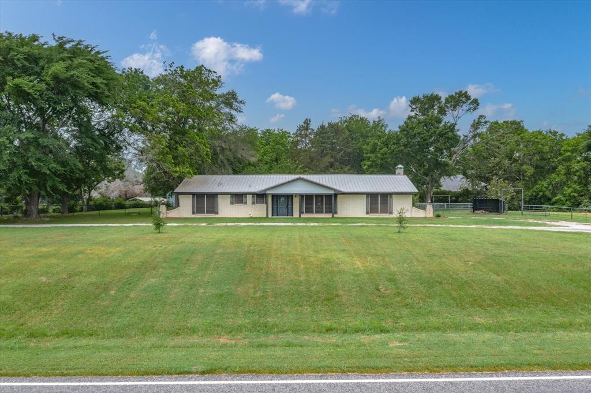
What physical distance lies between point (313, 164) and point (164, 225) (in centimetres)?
4127

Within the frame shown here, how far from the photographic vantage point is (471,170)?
5359 centimetres

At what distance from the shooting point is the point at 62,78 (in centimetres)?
2573

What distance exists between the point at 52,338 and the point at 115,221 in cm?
1911

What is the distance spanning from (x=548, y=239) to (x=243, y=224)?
15841mm

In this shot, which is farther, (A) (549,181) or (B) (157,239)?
(A) (549,181)

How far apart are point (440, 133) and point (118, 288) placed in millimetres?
45363

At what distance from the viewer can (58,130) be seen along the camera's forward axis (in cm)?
2845

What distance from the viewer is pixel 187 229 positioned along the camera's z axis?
20859 mm

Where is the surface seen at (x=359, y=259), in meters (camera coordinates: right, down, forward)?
(2.27, 2.26, 13.95)

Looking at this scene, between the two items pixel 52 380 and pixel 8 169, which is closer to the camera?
pixel 52 380

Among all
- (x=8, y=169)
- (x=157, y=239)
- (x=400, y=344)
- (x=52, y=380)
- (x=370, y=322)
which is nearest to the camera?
(x=52, y=380)

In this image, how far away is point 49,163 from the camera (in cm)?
2586

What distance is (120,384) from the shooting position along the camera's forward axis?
6.18 metres

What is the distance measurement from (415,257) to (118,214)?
3073cm

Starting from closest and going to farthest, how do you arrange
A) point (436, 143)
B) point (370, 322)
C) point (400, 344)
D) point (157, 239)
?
point (400, 344) → point (370, 322) → point (157, 239) → point (436, 143)

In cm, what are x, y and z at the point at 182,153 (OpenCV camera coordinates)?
(-928, -356, 3219)

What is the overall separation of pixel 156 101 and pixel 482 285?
2868 centimetres

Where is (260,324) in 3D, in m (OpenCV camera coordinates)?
(-0.90, 3.24, 9.95)

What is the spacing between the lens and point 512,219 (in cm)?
2834

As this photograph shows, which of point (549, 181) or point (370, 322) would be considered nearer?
point (370, 322)

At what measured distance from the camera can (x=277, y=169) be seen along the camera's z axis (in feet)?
169

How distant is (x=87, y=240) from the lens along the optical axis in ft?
56.0
